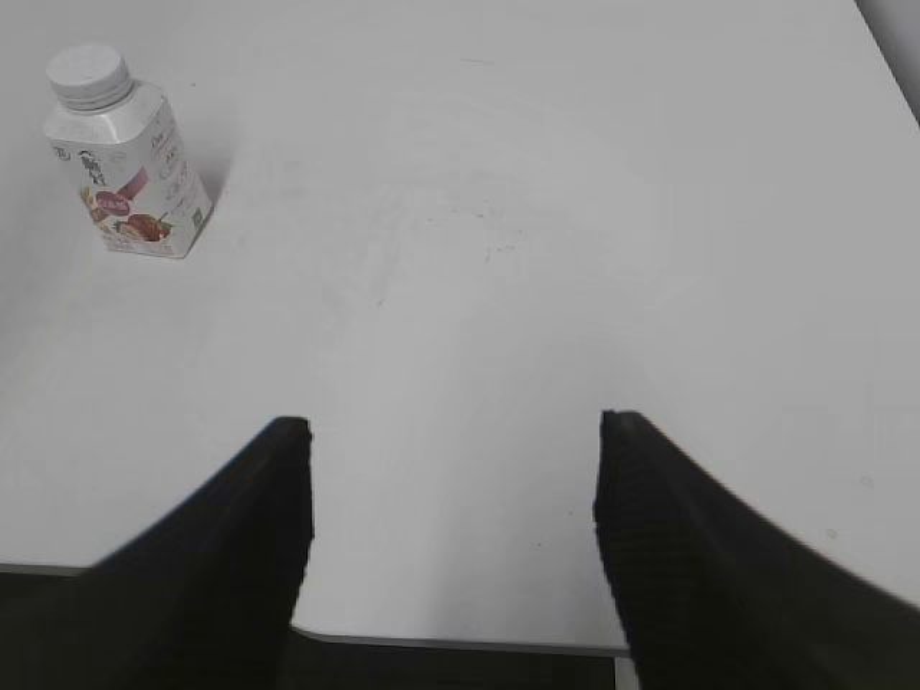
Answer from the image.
If the image were mistakenly rotated 180 degrees, which side of centre would the bottle @ (109, 128) land on, left or right? right
If air were blown at the white cap @ (91, 78) from the outside inward toward the photo's middle, which way would the white cap @ (91, 78) be pushed, left or right? right
Scanning sideways across the image, starting from which edge, right or left, would the bottle @ (109, 128) turn up later? right
If the photo were flipped vertically, which side would the white cap @ (91, 78) be on, right or left? left
